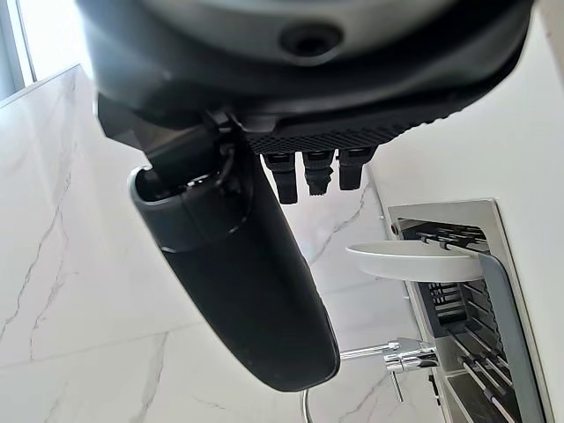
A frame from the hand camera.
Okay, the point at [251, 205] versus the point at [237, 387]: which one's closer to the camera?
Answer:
point at [251, 205]
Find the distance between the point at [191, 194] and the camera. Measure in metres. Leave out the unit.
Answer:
0.064
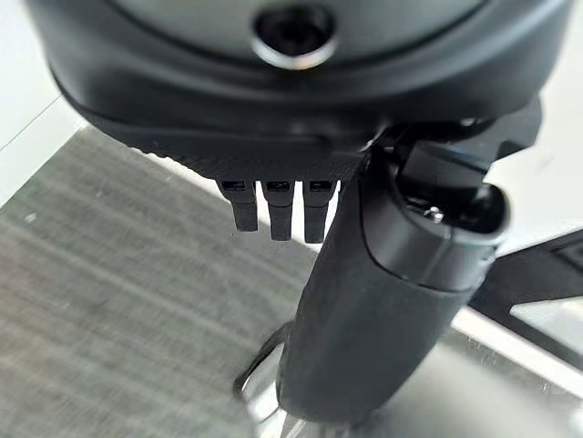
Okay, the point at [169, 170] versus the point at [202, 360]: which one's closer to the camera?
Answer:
point at [202, 360]
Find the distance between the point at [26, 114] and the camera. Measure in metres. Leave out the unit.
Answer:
0.485
